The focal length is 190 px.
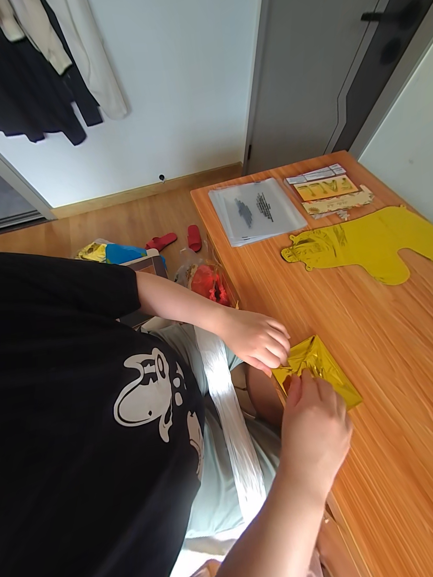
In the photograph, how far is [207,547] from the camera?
0.432 metres

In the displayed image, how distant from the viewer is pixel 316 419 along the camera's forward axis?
0.801 feet

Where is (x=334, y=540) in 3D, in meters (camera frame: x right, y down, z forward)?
(0.385, 0.824, 0.608)

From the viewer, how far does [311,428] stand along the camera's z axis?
241 mm

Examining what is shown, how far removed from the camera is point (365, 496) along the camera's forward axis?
10.53 inches

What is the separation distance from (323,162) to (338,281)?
1.431 ft

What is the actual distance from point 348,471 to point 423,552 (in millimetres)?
104

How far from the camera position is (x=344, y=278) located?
1.388 feet

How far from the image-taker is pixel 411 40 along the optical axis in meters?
0.514

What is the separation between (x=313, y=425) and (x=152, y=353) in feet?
0.807

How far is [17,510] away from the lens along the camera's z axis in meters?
0.122

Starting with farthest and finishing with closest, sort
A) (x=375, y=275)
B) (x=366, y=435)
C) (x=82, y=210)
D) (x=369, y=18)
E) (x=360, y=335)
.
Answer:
1. (x=82, y=210)
2. (x=369, y=18)
3. (x=375, y=275)
4. (x=360, y=335)
5. (x=366, y=435)

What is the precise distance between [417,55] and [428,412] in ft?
2.941

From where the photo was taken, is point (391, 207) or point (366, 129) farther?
point (366, 129)

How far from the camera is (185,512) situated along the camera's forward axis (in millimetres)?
239

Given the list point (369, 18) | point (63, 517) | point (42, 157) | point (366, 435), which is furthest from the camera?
point (42, 157)

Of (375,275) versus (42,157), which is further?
(42,157)

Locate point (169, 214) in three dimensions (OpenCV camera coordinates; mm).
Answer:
(-390, -616, 1536)

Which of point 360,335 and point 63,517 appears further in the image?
point 360,335

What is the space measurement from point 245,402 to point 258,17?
5.937 feet

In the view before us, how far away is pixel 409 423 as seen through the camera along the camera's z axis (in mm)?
297

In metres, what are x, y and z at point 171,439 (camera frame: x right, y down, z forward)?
(-0.062, 0.207, 0.255)

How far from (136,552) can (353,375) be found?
371 mm
